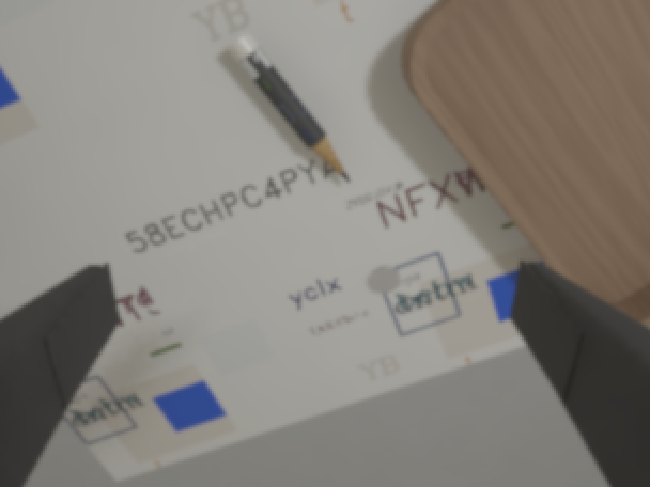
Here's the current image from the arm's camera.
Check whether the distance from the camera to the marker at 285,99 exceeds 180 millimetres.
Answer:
yes
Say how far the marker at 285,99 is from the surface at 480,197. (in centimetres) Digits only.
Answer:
13
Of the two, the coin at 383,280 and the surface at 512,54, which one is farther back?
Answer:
coin at 383,280
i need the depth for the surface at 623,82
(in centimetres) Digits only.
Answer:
26
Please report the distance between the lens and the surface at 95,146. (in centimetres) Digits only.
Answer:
26
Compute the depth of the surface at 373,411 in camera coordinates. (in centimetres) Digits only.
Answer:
133
